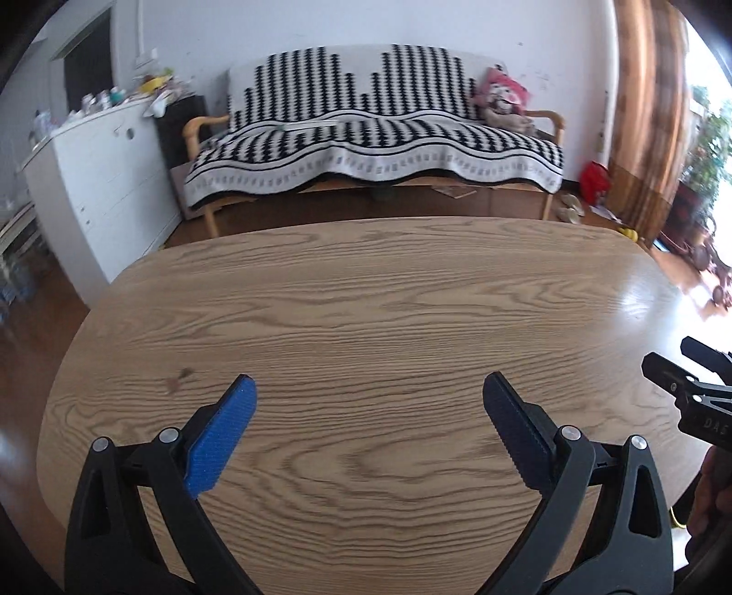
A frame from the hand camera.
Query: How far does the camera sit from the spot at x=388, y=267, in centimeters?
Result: 36.4 cm
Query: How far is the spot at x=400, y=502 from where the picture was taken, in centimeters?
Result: 16.6 cm
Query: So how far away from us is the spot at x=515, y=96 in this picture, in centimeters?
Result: 107.6 cm
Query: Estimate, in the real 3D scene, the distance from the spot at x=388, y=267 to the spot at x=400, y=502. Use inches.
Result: 10.8 in
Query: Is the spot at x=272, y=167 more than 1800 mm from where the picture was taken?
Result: No
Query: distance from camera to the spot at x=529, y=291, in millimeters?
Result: 324 mm
